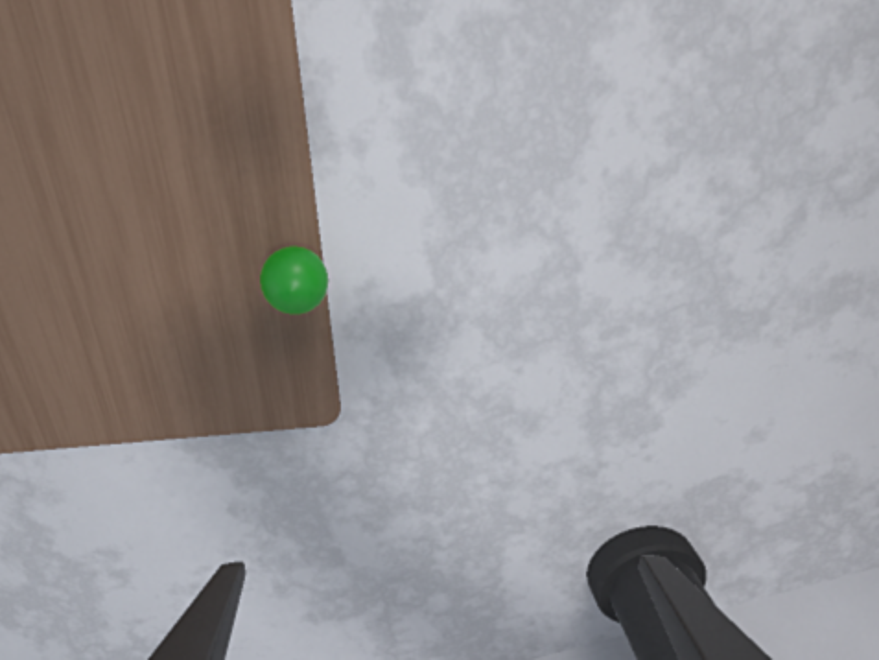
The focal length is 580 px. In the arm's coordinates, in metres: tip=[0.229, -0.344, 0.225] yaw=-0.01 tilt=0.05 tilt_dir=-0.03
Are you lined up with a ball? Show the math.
Ball: pixel (293, 281)
Spot straight below the gripper: (389, 248)
Error right in the image ~ -0.056 m
Error up in the image ~ -0.005 m
Image right, in the arm's axes = (cos(yaw), sin(yaw)) = (cos(-0.01), sin(-0.01)) = (1.000, -0.010)
Image up, in the arm's axes = (-sin(yaw), cos(yaw)) = (0.010, 1.000)
Move = error right * image right + error up * image up = -0.056 * (1.000, -0.010) + (-0.005) * (0.010, 1.000) = (-0.056, -0.004) m
Target = tip + move = (0.229, -0.344) + (-0.056, -0.004) = (0.173, -0.348) m
Length of the move = sqrt((-0.056)**2 + (-0.004)**2) = 0.056 m
Lined up (within 0.02 m)? 0.056 >= 0.02, so no
